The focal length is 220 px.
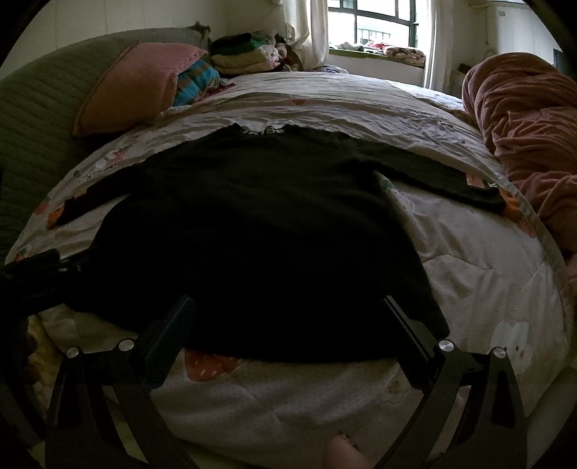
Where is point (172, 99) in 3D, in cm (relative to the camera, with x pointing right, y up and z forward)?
(-41.1, 48.3, 60.9)

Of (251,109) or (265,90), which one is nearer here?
(251,109)

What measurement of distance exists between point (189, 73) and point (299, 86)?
0.521 m

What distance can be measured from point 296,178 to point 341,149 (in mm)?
130

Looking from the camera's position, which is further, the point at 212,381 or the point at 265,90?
the point at 265,90

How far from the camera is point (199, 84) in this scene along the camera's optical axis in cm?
72.9

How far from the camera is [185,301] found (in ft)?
0.332

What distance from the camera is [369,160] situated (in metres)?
0.343

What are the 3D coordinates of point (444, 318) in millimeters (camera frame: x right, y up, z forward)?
(133, -71, 146)

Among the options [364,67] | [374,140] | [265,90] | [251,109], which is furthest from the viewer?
[364,67]

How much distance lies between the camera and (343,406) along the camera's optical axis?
118 millimetres

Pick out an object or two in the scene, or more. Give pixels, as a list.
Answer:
- crumpled pink blanket [524,120]

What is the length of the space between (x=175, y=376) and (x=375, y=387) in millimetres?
152

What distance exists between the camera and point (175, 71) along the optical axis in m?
0.614

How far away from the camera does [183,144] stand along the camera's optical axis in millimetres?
444

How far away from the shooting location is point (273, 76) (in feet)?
3.935

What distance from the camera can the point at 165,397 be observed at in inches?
4.67

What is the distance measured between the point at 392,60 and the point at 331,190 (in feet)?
9.229
